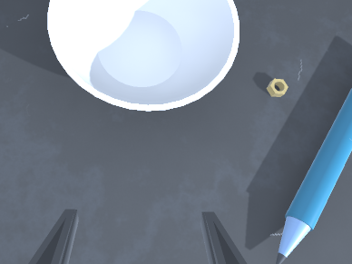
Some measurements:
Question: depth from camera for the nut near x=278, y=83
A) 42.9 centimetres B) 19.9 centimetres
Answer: B)

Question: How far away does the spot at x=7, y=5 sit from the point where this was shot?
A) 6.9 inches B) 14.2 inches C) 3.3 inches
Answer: A)

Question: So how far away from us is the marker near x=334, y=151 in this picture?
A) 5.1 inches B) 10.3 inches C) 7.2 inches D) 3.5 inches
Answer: C)

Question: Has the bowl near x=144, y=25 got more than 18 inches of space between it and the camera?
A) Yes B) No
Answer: B)

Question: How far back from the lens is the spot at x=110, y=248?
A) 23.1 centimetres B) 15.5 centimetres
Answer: B)

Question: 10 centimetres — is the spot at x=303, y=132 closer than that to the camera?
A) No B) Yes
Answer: A)

